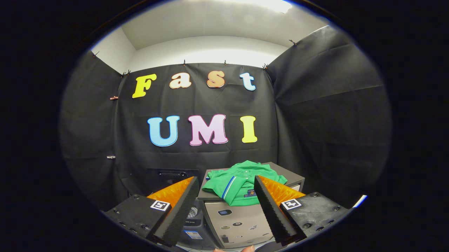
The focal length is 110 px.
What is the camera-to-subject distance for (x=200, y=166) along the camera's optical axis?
3.386 ft

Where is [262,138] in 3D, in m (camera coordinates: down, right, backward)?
(0.101, 0.380, -1.194)

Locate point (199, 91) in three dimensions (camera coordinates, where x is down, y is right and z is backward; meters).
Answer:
(-0.472, -0.295, -1.132)

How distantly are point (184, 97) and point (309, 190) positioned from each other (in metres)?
1.68

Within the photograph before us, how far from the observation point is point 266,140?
119.9 cm

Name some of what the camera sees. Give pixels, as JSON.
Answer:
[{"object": "washing machine", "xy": [191, 223]}, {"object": "grey cabinet", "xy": [239, 220]}, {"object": "folded green shirt", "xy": [239, 182]}]

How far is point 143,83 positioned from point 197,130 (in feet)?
3.31

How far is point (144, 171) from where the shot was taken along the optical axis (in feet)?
2.98

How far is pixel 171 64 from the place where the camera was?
3.758 feet

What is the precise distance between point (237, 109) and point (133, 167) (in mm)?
1371

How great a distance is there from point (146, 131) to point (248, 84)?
1286 millimetres

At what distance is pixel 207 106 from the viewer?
1127 mm

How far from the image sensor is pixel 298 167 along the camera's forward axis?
933mm

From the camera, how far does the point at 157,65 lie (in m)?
1.11

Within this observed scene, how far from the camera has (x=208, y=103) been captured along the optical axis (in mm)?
1134
